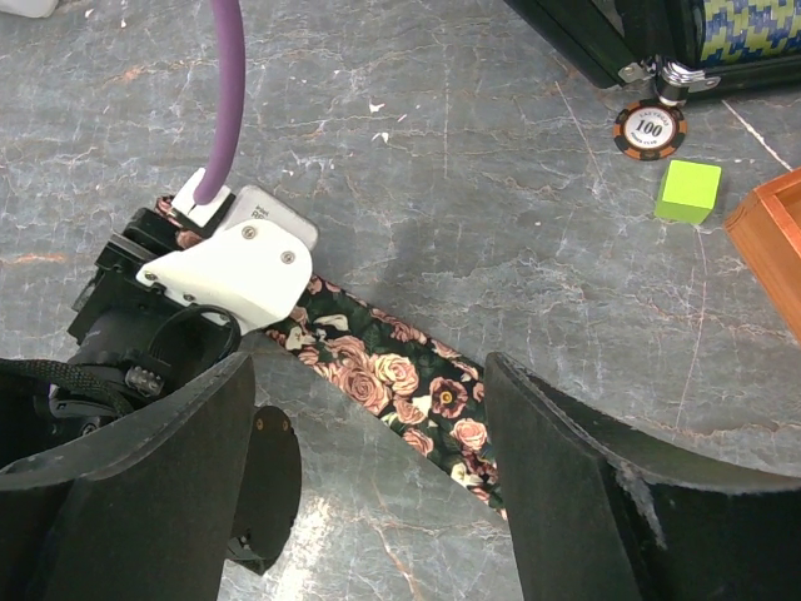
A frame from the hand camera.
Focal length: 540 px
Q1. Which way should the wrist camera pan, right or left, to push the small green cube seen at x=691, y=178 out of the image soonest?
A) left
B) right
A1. A

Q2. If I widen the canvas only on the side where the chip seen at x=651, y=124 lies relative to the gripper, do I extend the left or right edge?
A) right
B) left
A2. A

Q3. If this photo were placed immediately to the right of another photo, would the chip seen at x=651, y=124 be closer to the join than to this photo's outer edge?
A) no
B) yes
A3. A

